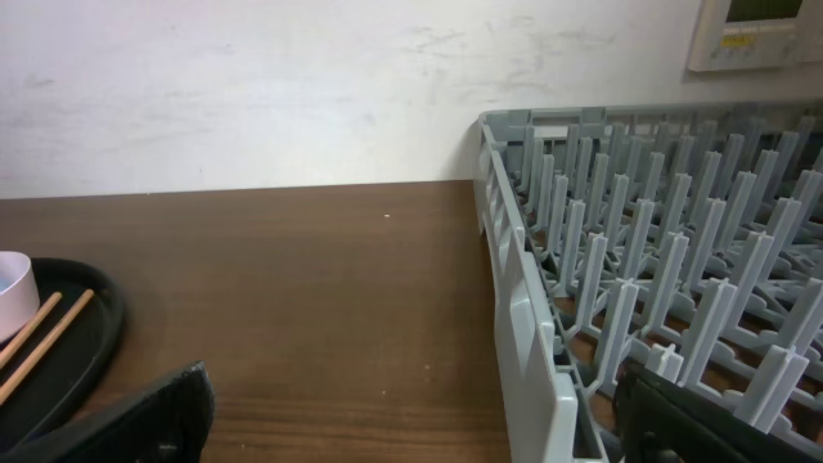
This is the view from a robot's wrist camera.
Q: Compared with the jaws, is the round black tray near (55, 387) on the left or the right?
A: left
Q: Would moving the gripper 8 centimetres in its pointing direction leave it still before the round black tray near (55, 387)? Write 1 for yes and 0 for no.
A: 1
